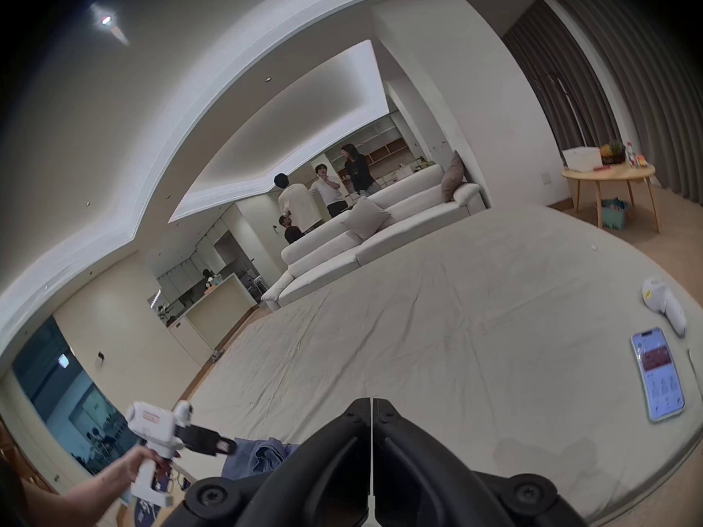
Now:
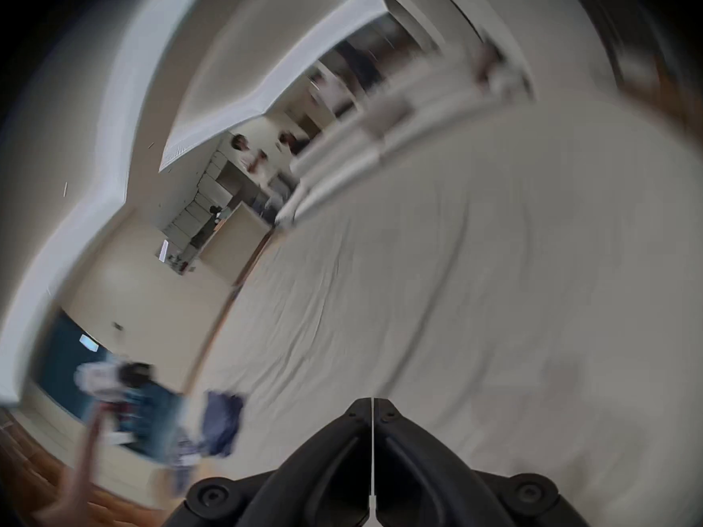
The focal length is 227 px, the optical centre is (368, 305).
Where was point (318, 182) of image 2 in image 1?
[303, 272]
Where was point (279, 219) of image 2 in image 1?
[264, 298]
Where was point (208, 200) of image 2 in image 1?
[202, 262]
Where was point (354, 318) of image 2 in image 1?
[303, 378]
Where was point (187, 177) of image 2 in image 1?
[190, 236]
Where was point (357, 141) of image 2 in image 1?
[340, 240]
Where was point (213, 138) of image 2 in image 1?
[222, 205]
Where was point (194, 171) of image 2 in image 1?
[196, 232]
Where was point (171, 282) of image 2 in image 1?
[157, 330]
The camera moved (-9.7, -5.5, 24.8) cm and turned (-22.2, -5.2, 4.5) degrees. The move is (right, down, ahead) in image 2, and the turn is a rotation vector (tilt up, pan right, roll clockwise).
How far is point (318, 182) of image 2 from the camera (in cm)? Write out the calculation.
Match in image 1: (303, 272)
Lens distortion: too large to triangulate
Depth by eye ~ 235.1 cm
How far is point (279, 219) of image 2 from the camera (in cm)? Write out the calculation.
Match in image 1: (264, 298)
Lens distortion: too large to triangulate
Depth by eye ~ 225.0 cm
